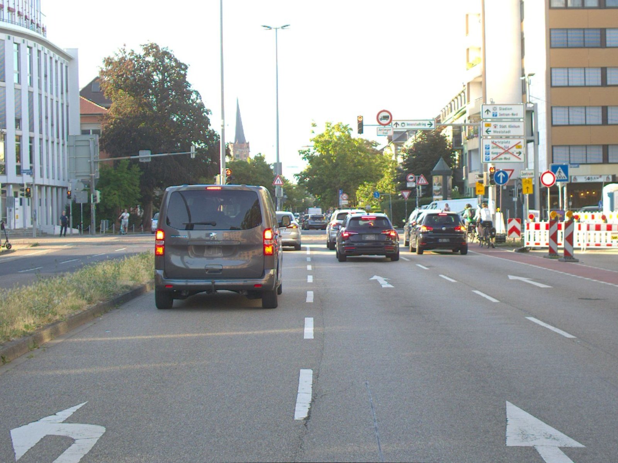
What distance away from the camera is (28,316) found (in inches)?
615

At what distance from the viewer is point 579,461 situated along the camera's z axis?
811 cm

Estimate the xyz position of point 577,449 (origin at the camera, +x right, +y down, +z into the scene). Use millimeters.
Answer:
(1738, 1404, 8554)

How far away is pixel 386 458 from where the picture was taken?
825 cm

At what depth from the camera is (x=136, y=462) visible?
26.8 feet

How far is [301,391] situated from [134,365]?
2483 mm

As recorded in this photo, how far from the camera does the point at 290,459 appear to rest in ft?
27.2

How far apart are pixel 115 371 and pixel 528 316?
8.07m

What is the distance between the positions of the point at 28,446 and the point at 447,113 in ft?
168

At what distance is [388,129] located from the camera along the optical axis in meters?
58.6

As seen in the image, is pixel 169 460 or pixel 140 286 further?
pixel 140 286

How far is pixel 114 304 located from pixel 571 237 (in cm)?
2407

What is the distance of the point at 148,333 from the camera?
16456mm

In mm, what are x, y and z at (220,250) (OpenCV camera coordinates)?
(-1281, 274, 19204)

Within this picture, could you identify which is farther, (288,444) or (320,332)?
(320,332)

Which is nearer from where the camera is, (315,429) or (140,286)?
(315,429)

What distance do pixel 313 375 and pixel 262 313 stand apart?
7.32 metres

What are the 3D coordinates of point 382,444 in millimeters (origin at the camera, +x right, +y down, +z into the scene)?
(494, 1417, 8861)

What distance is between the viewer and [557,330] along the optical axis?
669 inches

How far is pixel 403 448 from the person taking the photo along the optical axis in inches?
338

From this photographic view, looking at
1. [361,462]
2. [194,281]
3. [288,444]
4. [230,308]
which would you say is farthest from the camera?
[230,308]

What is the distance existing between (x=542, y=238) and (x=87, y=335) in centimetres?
3444

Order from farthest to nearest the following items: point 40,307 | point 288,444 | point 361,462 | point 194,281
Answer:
point 194,281
point 40,307
point 288,444
point 361,462
